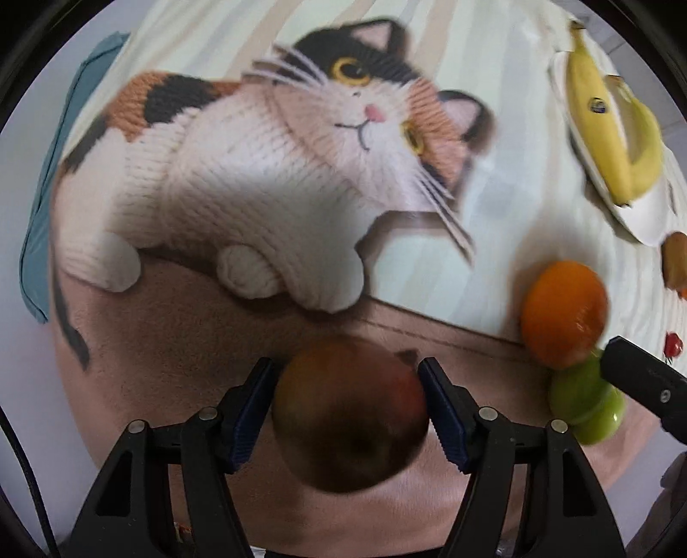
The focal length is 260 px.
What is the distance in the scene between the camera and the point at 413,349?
10.7 centimetres

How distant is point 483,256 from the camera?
0.099 metres

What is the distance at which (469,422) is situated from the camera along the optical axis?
0.211 ft

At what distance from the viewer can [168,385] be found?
96 millimetres

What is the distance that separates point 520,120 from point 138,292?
0.218 meters

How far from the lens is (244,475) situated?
0.104 metres

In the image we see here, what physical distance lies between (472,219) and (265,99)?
96 millimetres

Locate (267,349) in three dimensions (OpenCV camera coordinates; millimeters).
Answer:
(-31, 23, 100)

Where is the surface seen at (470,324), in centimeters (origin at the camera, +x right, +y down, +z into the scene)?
(5.5, 1.5, 10.6)

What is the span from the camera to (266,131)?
0.079 m

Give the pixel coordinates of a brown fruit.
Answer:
(676, 257)

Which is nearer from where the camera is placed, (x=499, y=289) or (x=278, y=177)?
(x=278, y=177)

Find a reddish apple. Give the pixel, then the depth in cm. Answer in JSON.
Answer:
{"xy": [350, 414], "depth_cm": 7.2}

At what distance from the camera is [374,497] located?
0.110m

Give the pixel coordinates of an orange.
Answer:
(563,313)

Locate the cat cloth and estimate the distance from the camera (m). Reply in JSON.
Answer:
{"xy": [266, 163], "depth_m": 0.080}

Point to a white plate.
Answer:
[644,214]

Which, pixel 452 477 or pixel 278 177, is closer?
pixel 278 177

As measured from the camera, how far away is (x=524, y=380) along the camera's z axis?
0.372 feet

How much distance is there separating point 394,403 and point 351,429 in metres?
0.016

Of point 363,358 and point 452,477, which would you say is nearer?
point 363,358

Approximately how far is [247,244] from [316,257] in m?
0.025
